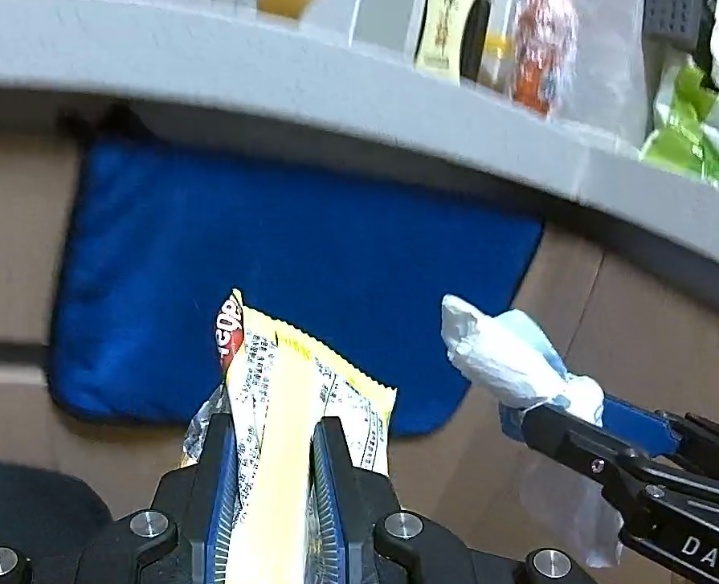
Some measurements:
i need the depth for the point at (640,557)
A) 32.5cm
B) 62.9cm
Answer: A) 32.5cm
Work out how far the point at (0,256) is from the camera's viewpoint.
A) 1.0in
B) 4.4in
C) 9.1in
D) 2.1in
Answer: C) 9.1in
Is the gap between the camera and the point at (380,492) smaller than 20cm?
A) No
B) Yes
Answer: B) Yes
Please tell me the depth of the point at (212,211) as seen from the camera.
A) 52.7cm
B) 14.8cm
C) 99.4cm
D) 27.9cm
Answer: D) 27.9cm
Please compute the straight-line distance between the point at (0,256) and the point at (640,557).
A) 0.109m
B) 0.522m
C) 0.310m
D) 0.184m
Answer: B) 0.522m
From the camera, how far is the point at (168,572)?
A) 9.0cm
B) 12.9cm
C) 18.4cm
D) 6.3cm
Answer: D) 6.3cm
